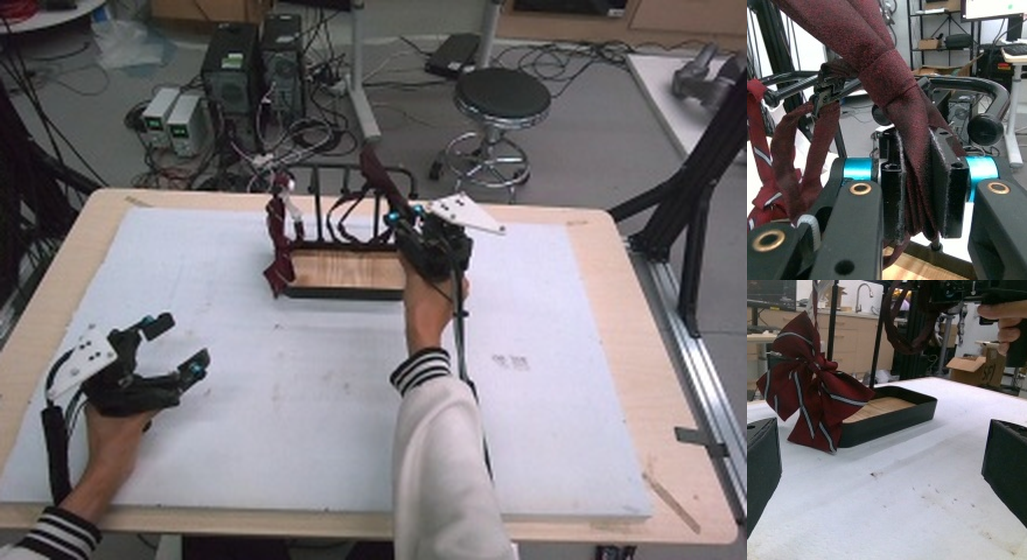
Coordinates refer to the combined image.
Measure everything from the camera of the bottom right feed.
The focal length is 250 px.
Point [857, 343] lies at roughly 3.207 metres from the camera.
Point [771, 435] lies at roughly 0.087 metres from the camera.
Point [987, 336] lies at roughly 4.351 metres from the camera.
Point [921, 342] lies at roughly 0.337 metres from the camera.
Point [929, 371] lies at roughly 3.844 metres from the camera.
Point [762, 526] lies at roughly 0.162 metres from the camera.
